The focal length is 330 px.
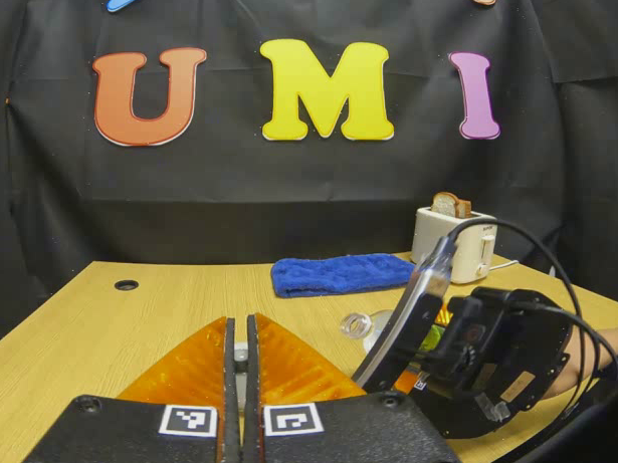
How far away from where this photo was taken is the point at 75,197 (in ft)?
2.107

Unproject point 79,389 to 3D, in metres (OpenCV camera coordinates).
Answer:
(-0.256, 0.239, 0.276)

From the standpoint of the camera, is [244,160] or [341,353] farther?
[244,160]

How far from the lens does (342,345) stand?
0.462m

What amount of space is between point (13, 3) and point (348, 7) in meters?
1.022

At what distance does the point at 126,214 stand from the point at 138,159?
0.159 metres

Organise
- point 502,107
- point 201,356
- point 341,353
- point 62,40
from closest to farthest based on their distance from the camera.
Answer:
1. point 201,356
2. point 341,353
3. point 62,40
4. point 502,107

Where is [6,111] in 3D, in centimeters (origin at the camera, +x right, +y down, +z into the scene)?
(-78.3, -33.6, 50.3)

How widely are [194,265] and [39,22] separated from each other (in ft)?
3.125

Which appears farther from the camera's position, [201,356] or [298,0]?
[298,0]

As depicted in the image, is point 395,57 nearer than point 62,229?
No

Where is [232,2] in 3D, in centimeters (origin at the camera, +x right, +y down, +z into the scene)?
(-16.9, -70.0, 64.3)

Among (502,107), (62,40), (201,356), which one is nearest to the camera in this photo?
(201,356)

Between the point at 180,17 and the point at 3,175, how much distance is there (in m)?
0.696

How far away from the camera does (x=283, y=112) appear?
723mm

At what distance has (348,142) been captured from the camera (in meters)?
0.763

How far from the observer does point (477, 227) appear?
616 mm

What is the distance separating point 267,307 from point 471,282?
45.6 cm

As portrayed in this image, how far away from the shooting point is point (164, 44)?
0.638 metres

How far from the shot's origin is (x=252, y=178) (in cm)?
73.3

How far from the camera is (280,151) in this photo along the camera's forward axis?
73.6cm

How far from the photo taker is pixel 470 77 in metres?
0.754

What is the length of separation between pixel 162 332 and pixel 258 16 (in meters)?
0.867
